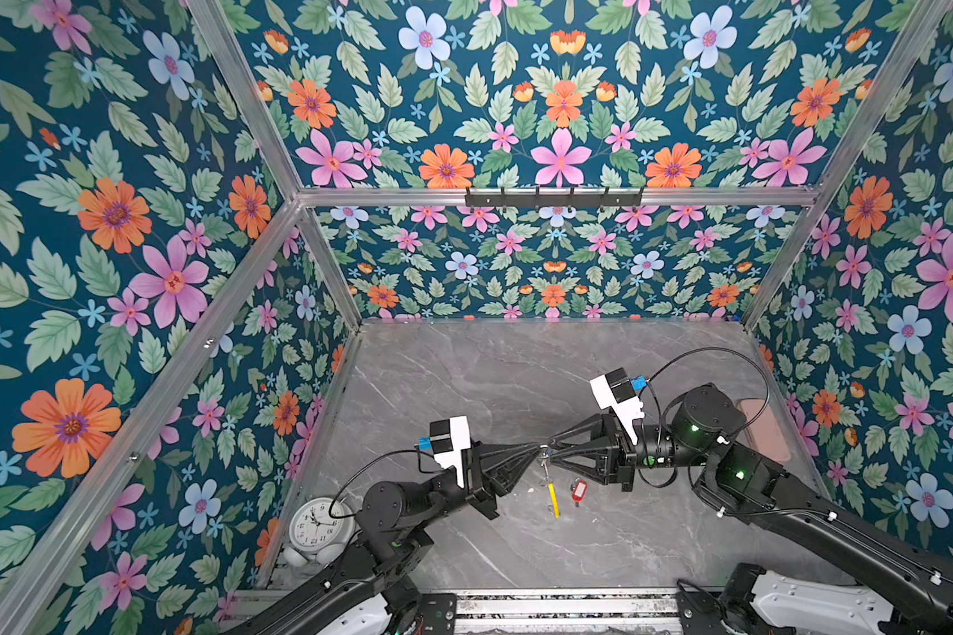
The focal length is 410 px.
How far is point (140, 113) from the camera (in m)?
0.598
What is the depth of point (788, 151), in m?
0.891
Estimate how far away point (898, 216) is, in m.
0.771
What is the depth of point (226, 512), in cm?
77.0
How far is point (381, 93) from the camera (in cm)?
79.7
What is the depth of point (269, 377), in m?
0.901
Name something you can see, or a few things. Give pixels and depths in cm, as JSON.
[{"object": "black hook rail", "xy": [537, 199], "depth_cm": 93.4}, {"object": "aluminium front rail", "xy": [597, 613], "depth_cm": 76.8}]
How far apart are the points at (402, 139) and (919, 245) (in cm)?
99.3
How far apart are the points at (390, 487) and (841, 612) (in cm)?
58.7
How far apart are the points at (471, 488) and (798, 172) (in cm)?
98.0
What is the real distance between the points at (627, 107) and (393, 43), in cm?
44.5
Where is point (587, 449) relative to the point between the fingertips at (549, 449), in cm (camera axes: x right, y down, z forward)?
4.5, -0.7, -3.1
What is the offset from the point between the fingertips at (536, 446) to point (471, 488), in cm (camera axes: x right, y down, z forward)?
-8.1, 4.5, -4.0
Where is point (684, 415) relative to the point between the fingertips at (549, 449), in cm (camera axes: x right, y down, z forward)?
15.3, -5.4, -6.7
